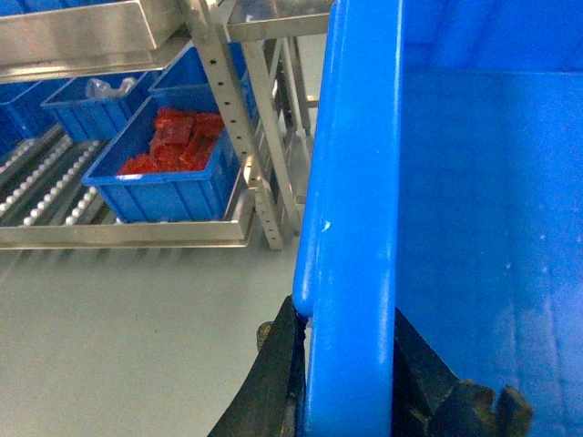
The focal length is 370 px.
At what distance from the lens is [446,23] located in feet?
0.773

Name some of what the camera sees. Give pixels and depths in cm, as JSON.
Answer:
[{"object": "steel shelf", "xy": [128, 235], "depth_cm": 99.4}]

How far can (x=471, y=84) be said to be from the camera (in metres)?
0.263

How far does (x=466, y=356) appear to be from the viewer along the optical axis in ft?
0.684

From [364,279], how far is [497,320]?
0.605 feet

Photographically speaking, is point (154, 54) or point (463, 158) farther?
point (154, 54)

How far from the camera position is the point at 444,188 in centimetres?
24.5

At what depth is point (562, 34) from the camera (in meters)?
0.235

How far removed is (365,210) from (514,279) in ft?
0.636

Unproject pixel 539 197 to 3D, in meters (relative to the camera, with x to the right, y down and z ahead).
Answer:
(0.155, -0.019, 0.237)

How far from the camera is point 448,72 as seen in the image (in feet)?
0.898

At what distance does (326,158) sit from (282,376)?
4.3cm

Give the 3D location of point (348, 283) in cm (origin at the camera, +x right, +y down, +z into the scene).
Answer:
(0.9, 1.0, 6.8)

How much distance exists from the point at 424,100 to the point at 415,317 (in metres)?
0.169

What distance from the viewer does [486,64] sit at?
0.851 feet

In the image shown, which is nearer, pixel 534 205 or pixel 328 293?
pixel 328 293

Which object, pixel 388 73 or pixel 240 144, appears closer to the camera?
pixel 388 73

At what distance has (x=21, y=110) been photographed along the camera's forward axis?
4.613 feet
